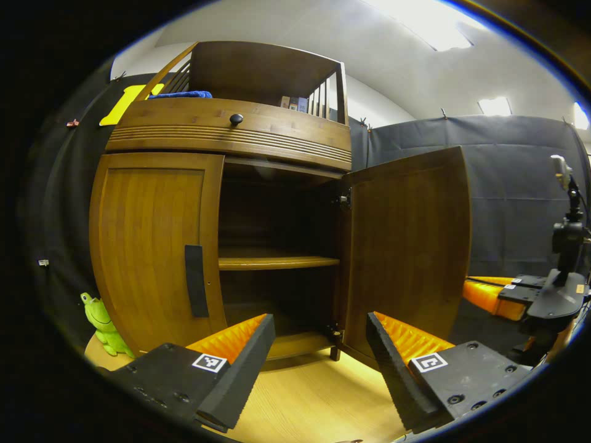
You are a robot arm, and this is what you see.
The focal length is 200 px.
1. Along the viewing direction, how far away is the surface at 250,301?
approx. 78.0 centimetres
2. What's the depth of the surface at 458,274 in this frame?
approx. 20.3 centimetres
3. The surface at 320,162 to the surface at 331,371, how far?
approx. 63.9 centimetres
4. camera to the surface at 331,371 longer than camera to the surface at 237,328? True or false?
true
